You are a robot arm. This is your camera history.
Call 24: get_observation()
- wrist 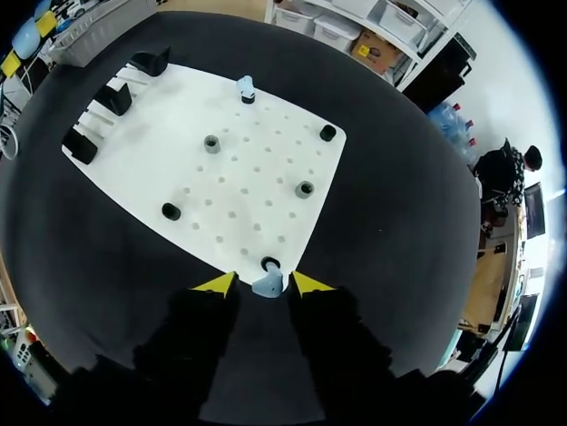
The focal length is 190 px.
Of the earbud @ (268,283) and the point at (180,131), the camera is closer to the earbud @ (268,283).
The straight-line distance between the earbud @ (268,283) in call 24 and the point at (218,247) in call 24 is 0.048 m.
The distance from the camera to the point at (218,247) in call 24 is 0.130 m.
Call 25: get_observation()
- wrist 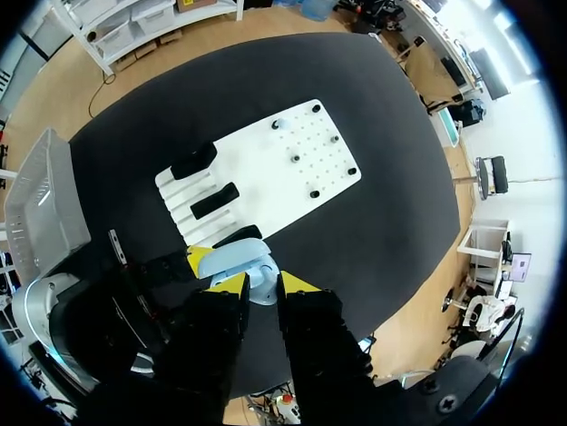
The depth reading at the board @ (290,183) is 0.280 m.
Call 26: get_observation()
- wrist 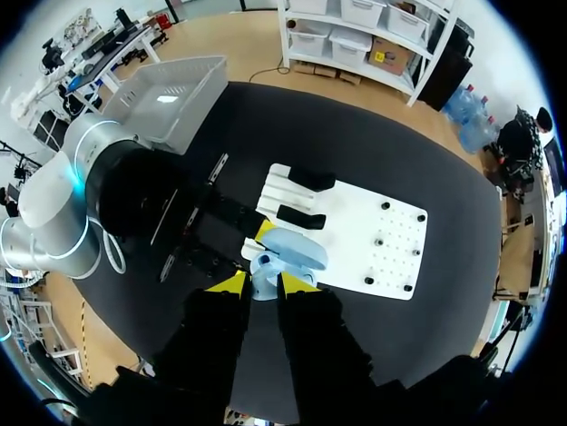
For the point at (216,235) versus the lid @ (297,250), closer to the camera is the lid @ (297,250).
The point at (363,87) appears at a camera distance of 1.270 m.
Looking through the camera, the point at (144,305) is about 0.266 m away.
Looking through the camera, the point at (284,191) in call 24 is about 0.147 m away.
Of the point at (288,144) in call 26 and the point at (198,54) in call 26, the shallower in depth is the point at (288,144) in call 26.
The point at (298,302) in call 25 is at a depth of 0.083 m.
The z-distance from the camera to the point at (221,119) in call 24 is 0.146 m.
